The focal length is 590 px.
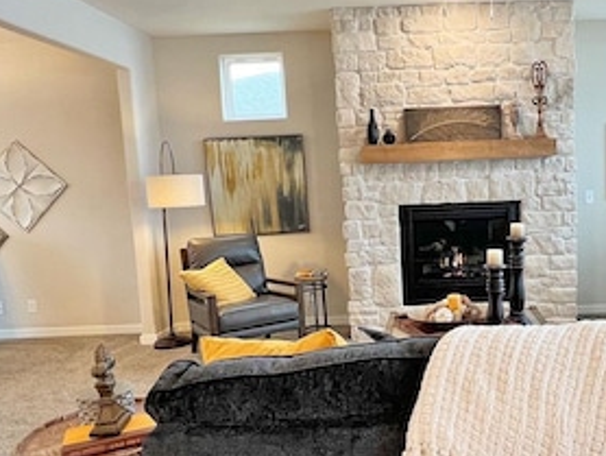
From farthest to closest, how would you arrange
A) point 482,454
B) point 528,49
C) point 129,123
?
point 129,123 > point 528,49 > point 482,454

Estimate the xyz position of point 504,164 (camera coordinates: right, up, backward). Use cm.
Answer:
(160, 50, -442)

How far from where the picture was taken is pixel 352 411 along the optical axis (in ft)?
3.72

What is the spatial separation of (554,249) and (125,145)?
3.61m

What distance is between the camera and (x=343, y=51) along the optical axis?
182 inches

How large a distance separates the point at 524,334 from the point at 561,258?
3.62 meters

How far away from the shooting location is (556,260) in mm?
4375

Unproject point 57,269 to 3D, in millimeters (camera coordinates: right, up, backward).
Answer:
(-2030, -381, -5717)

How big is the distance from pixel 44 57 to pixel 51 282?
6.25ft

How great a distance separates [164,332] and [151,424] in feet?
12.4

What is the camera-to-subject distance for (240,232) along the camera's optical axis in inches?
214

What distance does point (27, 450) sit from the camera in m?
1.67

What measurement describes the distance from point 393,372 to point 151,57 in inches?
194

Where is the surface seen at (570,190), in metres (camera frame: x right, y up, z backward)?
(2.11, 0.29, -4.31)

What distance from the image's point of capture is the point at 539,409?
40.0 inches

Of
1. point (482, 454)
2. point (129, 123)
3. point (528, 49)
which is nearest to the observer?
point (482, 454)

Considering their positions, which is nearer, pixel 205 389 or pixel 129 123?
pixel 205 389

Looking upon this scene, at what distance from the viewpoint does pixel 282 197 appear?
533 cm

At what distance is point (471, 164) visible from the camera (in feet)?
14.7

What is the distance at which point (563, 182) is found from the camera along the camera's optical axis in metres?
4.32

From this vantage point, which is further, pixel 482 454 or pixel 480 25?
pixel 480 25

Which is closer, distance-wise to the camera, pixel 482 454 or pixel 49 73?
pixel 482 454

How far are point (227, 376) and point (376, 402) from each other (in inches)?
11.4
